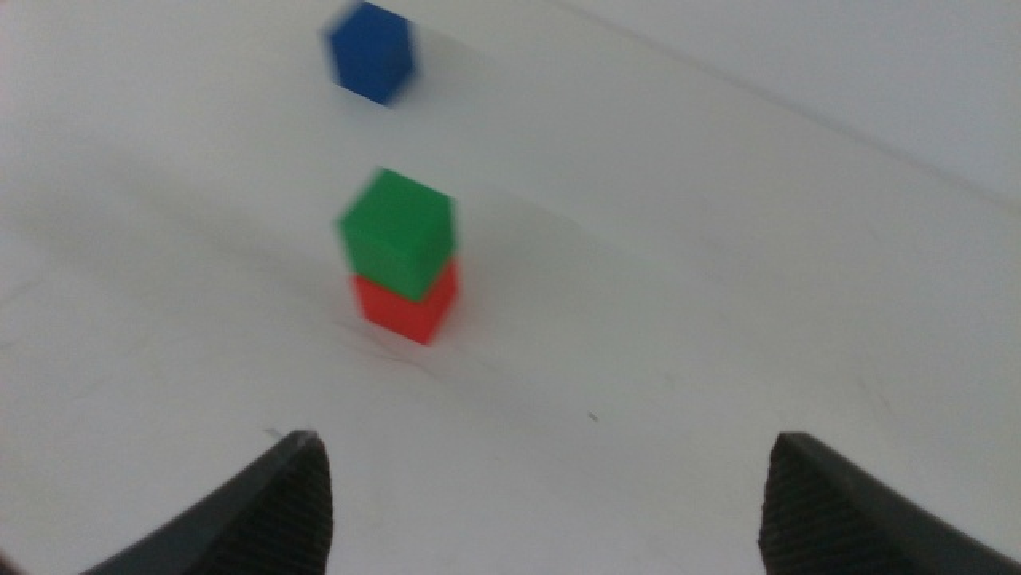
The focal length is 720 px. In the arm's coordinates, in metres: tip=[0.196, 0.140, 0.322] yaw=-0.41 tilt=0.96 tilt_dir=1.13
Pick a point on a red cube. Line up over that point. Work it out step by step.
Red cube: pixel (418, 320)
Where the gripper would land: below the picture
Offset right in the picture ≈ -0.056 m
Offset up in the picture ≈ 0.208 m
Picture right, in the arm's axes = (cos(yaw), sin(yaw)) = (cos(-0.41), sin(-0.41)) = (0.917, -0.399)
Picture up, in the arm's axes = (-sin(yaw), cos(yaw)) = (0.399, 0.917)
Move = offset right × picture right + offset up × picture up = -0.056 × (0.917, -0.399) + 0.208 × (0.399, 0.917) = (0.032, 0.213) m
Goal = tip + move = (0.196, 0.140) + (0.032, 0.213) = (0.228, 0.353) m
Distance to move = √(0.032² + 0.213²) = 0.215 m
Lined up before moving (within 0.02 m)? 0.215 ≥ 0.02, so no
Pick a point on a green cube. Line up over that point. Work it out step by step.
Green cube: pixel (396, 235)
Where the gripper would land: below the picture
Offset right in the picture ≈ -0.063 m
Offset up in the picture ≈ 0.213 m
Picture right, in the arm's axes = (cos(yaw), sin(yaw)) = (cos(-0.41), sin(-0.41)) = (0.917, -0.399)
Picture up, in the arm's axes = (-sin(yaw), cos(yaw)) = (0.399, 0.917)
Move = offset right × picture right + offset up × picture up = -0.063 × (0.917, -0.399) + 0.213 × (0.399, 0.917) = (0.027, 0.220) m
Goal = tip + move = (0.196, 0.140) + (0.027, 0.220) = (0.223, 0.360) m
Distance to move = √(0.027² + 0.220²) = 0.222 m
Lined up before moving (within 0.02 m)? 0.222 ≥ 0.02, so no
